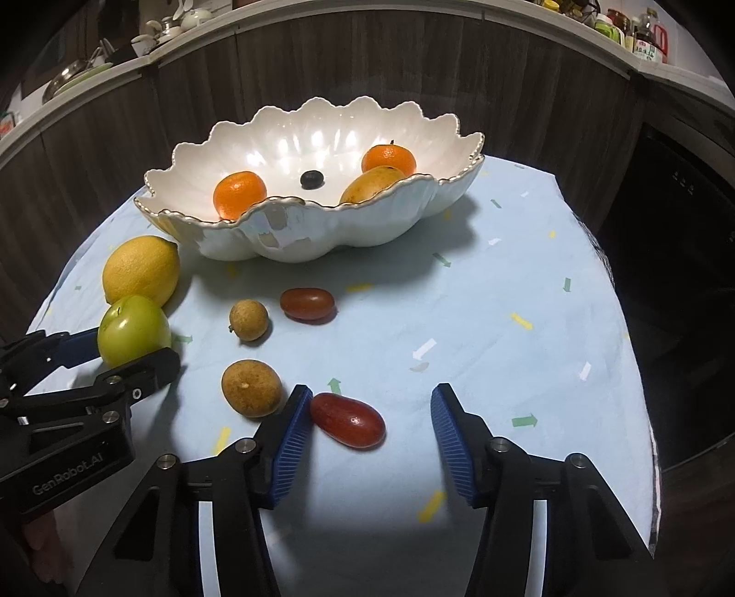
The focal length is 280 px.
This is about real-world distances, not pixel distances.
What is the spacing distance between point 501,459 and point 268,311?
0.139m

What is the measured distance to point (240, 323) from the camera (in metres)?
0.134

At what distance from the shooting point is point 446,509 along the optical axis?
93 millimetres

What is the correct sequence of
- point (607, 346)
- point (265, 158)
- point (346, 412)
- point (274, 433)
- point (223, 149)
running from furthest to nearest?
point (265, 158)
point (223, 149)
point (607, 346)
point (346, 412)
point (274, 433)

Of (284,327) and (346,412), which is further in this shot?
(284,327)

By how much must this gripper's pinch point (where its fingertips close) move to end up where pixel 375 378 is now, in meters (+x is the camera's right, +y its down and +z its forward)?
(0.001, -0.008, 0.003)

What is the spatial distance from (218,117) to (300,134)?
599 mm

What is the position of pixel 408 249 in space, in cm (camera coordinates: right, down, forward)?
(2.5, -4.6, 18.9)

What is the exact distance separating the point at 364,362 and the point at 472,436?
6.8 centimetres

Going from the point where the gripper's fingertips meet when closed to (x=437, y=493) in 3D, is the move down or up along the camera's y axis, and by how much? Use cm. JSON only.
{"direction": "down", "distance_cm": 3.6}

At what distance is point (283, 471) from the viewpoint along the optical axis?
0.076 m

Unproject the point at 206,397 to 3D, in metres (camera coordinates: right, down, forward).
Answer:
(-0.084, 0.041, 0.122)

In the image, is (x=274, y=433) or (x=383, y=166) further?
(x=383, y=166)

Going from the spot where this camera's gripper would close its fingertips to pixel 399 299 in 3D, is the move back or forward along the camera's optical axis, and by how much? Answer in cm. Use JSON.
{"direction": "forward", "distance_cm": 3.3}

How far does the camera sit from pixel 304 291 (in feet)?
0.490

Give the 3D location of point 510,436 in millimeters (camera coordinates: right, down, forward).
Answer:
(63, 54, 110)

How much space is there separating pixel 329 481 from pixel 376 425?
3.2cm

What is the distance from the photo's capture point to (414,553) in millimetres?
82

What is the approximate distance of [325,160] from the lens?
0.910 feet

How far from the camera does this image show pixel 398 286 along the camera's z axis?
0.168 metres

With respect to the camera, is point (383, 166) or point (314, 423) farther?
point (383, 166)

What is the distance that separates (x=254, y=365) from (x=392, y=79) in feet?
2.123

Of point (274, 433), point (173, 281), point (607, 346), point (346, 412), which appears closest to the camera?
point (274, 433)

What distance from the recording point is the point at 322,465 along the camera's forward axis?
0.106 metres

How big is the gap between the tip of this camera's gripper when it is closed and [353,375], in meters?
0.014

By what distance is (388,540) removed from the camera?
8.6cm

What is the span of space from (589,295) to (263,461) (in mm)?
212
